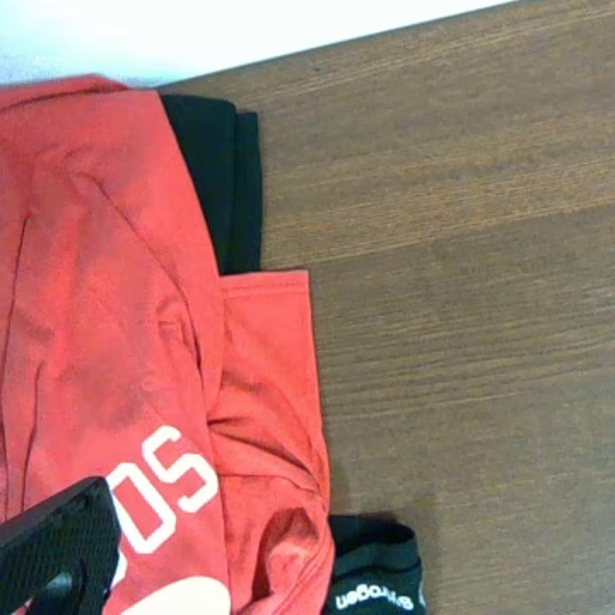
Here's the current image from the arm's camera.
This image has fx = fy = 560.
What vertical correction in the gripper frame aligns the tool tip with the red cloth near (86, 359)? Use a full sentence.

The gripper's vertical error to the red cloth near (86, 359), expressed in its own frame, is 105 mm down.

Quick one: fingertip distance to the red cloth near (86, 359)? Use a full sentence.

Measured from the fingertips, the red cloth near (86, 359) is 306 mm away.

